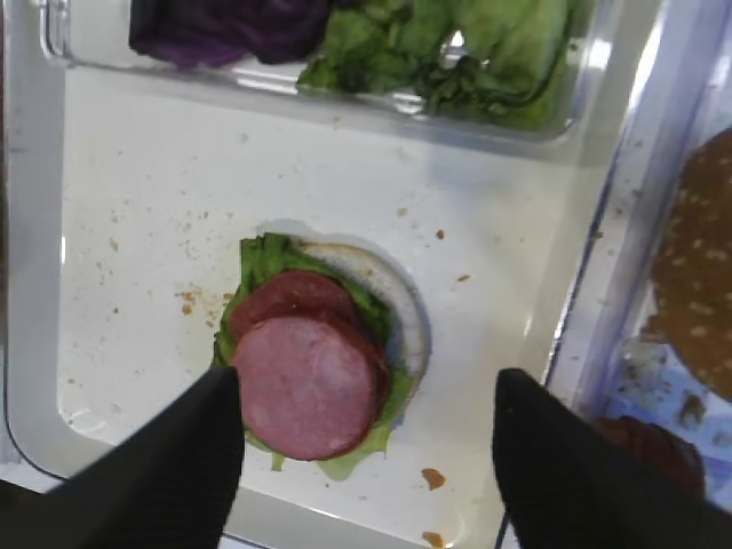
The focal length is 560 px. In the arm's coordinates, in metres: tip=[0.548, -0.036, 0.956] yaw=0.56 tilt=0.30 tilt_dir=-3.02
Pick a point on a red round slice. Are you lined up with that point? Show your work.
Red round slice: pixel (305, 368)
Where the gripper would land: (448, 262)
Offset right in the picture ≈ -0.050 m
Offset up in the picture ≈ -0.036 m
Picture right, in the arm's axes = (cos(yaw), sin(yaw)) = (cos(0.56), sin(0.56)) = (0.847, 0.531)
Picture up, in the arm's axes = (-sin(yaw), cos(yaw)) = (-0.531, 0.847)
Move = offset right × picture right + offset up × picture up = -0.050 × (0.847, 0.531) + (-0.036) × (-0.531, 0.847) = (-0.023, -0.057) m
Goal = tip + move = (0.548, -0.036) + (-0.023, -0.057) = (0.525, -0.093) m
Length of the move = √((-0.023)² + (-0.057)²) = 0.061 m
Lined up (within 0.02 m)? 0.061 ≥ 0.02, so no
